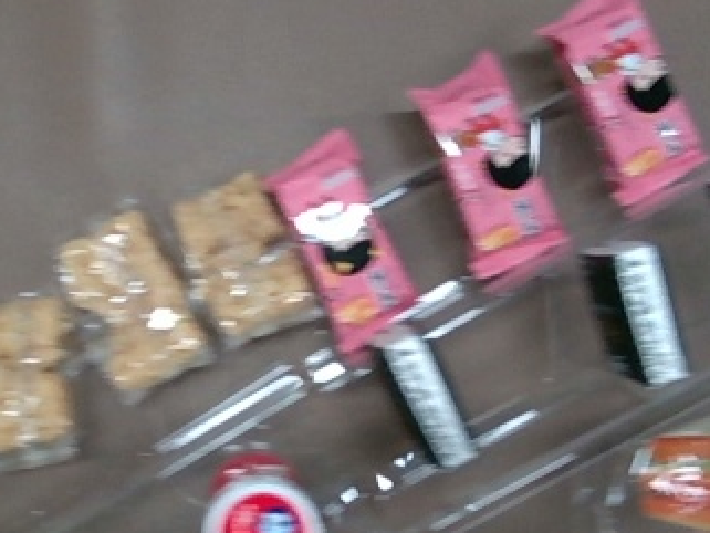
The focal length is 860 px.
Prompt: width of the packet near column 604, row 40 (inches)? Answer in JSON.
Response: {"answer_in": 2.1}

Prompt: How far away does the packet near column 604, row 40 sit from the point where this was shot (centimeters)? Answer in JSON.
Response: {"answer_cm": 50.2}

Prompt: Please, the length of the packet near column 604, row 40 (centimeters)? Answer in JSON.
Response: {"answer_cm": 12.2}

